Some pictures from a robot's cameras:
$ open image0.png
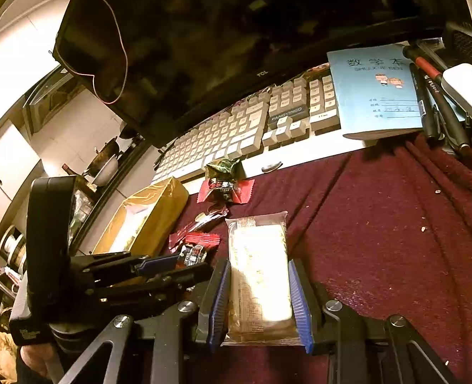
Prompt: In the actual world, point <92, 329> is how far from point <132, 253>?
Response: ~0.171 m

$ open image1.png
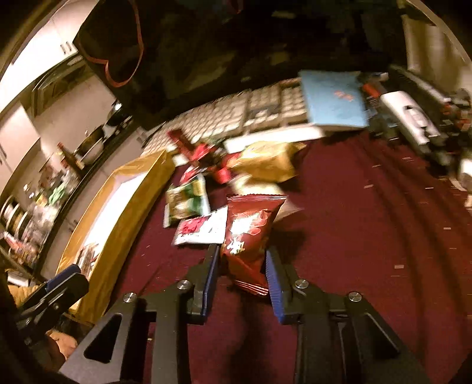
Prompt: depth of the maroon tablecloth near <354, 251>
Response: Its depth is about 0.117 m.

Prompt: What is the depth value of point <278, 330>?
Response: That's 0.103 m.

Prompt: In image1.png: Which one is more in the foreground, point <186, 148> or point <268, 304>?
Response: Closer: point <268, 304>

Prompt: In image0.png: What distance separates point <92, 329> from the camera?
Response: Estimated at 0.085 m.

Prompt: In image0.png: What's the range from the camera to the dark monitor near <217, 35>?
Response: Around 0.282 m.

